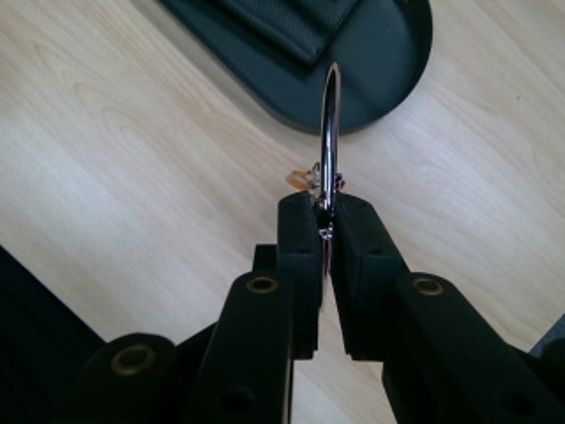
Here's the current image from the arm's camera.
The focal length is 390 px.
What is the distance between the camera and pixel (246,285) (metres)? 0.074
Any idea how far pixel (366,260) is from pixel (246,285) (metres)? 0.025
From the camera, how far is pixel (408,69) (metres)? 0.314
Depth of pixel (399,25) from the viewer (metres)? 0.314
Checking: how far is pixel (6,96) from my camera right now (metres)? 0.318
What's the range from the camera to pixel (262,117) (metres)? 0.318
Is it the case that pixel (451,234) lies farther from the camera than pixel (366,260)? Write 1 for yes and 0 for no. 1
